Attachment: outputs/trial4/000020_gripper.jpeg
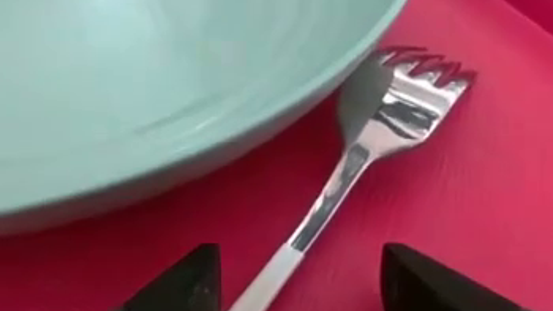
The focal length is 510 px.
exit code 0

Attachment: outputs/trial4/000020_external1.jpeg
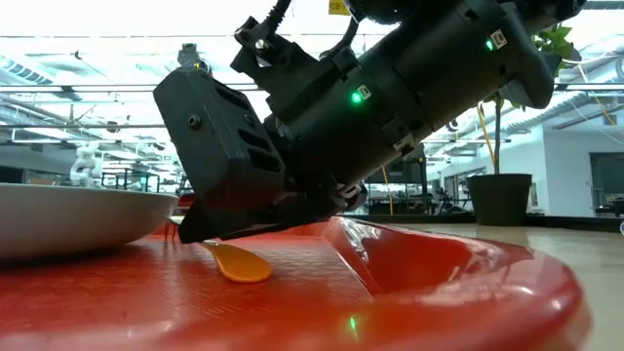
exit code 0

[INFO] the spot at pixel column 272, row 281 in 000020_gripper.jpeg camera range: 10.9 cm.
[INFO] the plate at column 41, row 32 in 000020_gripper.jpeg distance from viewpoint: 16.2 cm.
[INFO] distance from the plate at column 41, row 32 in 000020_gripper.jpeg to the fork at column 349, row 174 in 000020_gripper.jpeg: 11.1 cm.
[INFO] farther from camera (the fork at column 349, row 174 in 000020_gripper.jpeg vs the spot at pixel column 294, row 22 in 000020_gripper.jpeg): The spot at pixel column 294, row 22 in 000020_gripper.jpeg.
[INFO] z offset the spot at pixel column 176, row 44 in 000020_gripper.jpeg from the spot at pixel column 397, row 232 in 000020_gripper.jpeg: 3.9 cm.
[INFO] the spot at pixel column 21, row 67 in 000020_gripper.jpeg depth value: 15.4 cm.
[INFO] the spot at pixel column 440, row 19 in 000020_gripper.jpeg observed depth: 16.5 cm.
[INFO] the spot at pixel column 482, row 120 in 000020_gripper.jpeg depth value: 13.9 cm.
